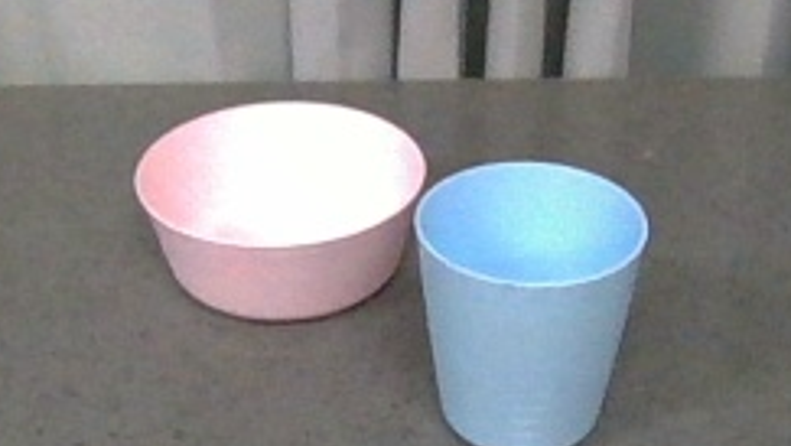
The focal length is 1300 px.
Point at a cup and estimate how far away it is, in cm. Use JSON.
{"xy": [532, 249], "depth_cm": 46.6}
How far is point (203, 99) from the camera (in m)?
0.69
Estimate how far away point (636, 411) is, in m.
0.47
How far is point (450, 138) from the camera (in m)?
0.65
